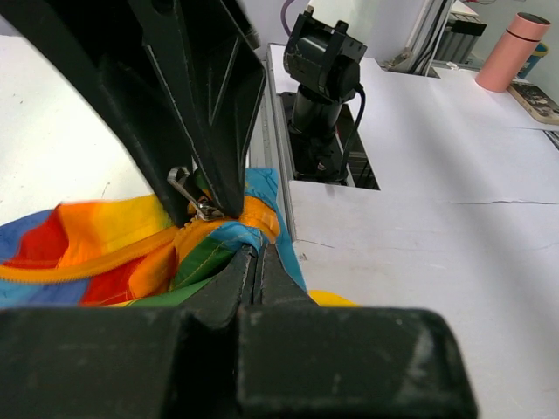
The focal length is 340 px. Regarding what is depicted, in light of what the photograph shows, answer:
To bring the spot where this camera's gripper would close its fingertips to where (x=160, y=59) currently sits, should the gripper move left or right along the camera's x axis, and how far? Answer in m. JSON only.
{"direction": "left", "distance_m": 0.034}

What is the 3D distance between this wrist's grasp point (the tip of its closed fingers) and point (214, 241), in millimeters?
21

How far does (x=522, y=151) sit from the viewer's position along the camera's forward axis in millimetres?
571

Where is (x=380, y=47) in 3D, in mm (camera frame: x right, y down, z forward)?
(221, -340, 699)

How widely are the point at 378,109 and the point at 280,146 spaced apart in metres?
0.23

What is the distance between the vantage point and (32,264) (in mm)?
271

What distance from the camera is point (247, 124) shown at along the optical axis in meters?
0.16

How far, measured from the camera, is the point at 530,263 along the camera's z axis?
0.40 meters

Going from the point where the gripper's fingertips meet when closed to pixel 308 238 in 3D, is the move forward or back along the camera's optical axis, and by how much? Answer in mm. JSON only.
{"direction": "forward", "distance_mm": 211}

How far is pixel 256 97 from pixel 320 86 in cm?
25.8

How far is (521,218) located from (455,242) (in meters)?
0.13

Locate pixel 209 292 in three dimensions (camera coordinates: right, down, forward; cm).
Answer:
(-1.7, 2.1, 9.1)

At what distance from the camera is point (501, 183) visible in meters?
0.50

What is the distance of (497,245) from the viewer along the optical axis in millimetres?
408

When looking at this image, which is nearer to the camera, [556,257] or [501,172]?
[556,257]

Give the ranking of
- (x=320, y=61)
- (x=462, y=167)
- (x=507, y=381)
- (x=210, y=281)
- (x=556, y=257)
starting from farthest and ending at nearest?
(x=462, y=167), (x=556, y=257), (x=320, y=61), (x=507, y=381), (x=210, y=281)

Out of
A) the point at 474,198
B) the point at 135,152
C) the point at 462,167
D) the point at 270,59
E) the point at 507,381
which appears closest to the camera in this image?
the point at 135,152

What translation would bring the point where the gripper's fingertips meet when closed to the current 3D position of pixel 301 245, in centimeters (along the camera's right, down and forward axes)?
(3.5, 1.7, 20.1)

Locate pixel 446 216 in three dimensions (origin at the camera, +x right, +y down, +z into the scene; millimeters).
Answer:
(219, 5, 429)

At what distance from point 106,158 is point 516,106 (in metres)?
0.75

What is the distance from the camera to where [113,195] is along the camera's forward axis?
1.186 feet

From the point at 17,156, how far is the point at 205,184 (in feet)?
1.17

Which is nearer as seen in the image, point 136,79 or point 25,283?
point 136,79

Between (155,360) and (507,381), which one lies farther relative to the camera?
(507,381)

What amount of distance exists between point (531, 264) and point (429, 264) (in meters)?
0.14

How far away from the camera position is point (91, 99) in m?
0.13

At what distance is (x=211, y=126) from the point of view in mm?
133
